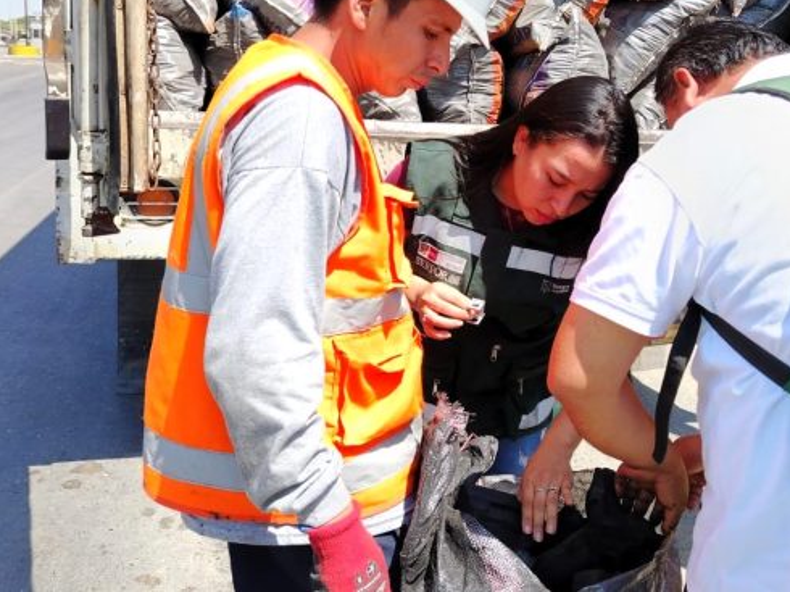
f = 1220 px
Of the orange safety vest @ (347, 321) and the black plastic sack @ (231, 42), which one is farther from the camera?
The black plastic sack
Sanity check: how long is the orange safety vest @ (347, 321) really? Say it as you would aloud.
Sixty-two centimetres
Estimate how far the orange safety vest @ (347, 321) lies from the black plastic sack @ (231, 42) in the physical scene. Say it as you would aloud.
One hundred ninety-four centimetres
